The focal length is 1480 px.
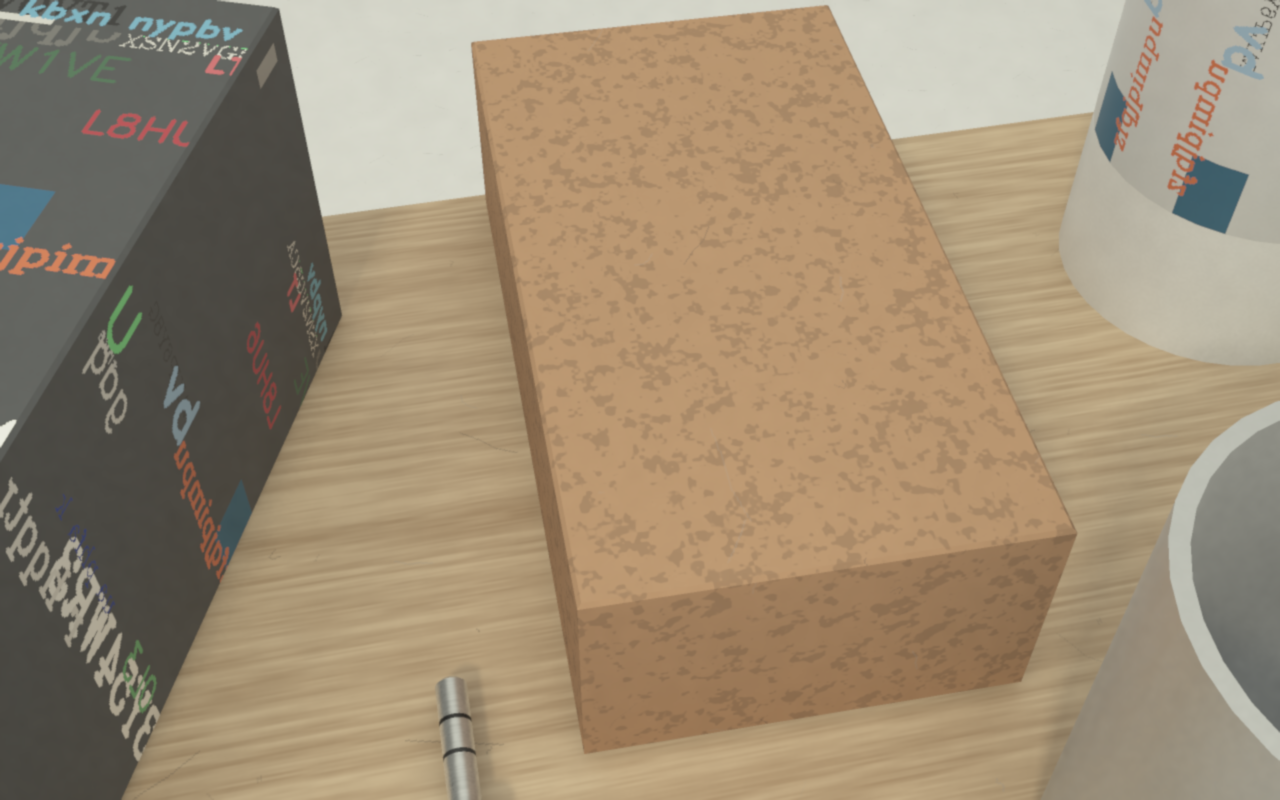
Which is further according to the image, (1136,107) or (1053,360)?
(1053,360)

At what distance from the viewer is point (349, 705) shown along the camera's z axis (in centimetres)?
30.0

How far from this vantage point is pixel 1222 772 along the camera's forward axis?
194 mm

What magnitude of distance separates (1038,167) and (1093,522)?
0.123 metres

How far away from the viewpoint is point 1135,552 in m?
0.326

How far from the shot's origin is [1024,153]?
41.7cm

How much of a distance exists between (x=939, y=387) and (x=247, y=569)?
0.500 feet

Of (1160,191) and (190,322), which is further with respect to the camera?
(1160,191)

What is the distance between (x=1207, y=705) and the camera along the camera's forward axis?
7.58 inches

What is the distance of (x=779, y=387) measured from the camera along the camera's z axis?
287mm

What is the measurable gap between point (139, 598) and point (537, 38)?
0.166 meters

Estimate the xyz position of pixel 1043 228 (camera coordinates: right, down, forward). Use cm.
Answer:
(10.8, -4.6, 39.6)

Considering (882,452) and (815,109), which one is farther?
(815,109)

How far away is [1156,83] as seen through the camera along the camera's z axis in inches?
12.89

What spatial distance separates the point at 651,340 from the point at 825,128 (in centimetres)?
7.9

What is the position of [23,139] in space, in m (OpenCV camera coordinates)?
(-0.114, -0.048, 0.275)

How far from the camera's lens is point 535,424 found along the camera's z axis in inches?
12.04

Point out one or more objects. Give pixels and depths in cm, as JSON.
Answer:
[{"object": "box", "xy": [751, 385], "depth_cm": 28.7}]
